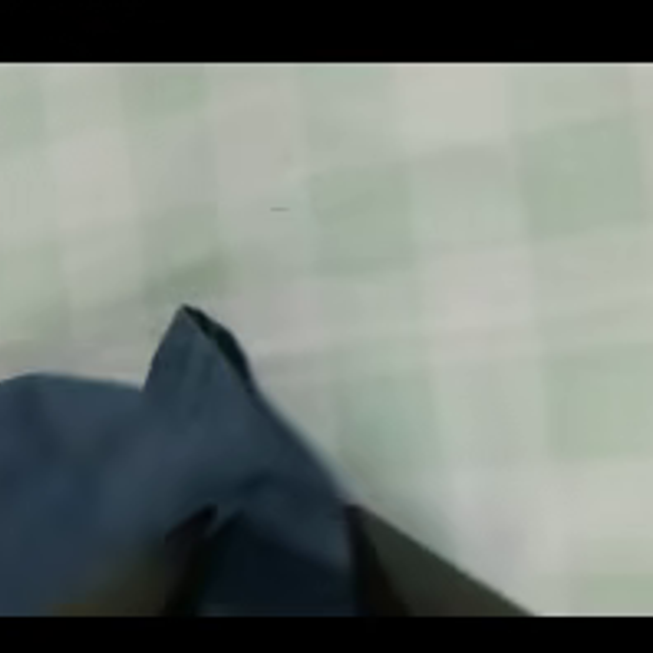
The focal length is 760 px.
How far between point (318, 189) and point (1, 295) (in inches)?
6.72

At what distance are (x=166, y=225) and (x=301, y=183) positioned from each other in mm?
66

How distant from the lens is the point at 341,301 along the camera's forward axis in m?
0.322

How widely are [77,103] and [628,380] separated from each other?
27.3cm

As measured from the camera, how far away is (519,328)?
0.301 m

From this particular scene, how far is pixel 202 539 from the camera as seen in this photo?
6.63 inches

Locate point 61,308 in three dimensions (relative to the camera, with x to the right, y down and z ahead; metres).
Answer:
(-0.129, -0.009, 0.363)

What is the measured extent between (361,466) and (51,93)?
0.231 meters

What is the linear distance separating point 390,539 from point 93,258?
240 mm

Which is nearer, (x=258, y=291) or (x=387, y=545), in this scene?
(x=387, y=545)

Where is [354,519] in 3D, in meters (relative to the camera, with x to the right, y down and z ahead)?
(0.007, 0.048, 0.186)

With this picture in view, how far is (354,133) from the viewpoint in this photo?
1.059 feet

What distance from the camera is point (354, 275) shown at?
32.0 cm

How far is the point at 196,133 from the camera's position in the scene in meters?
0.343

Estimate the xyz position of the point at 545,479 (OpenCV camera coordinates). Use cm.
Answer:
(8.5, 6.0, 29.8)

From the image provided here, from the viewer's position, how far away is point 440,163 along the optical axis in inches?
12.30

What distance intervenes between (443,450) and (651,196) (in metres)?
0.122

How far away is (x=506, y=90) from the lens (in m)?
0.306

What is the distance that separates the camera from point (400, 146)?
1.040 feet

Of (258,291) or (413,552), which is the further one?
(258,291)
